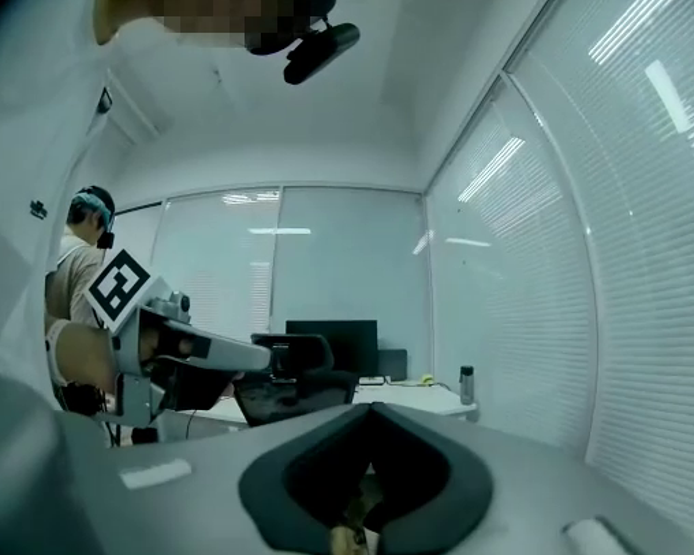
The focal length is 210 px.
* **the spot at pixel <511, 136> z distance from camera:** 712 millimetres.
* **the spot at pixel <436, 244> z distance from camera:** 1545 millimetres.
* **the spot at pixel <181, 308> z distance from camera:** 207 millimetres.
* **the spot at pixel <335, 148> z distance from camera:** 1886 millimetres.
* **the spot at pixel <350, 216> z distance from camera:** 1728 millimetres.
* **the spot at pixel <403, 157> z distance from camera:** 1896 millimetres.
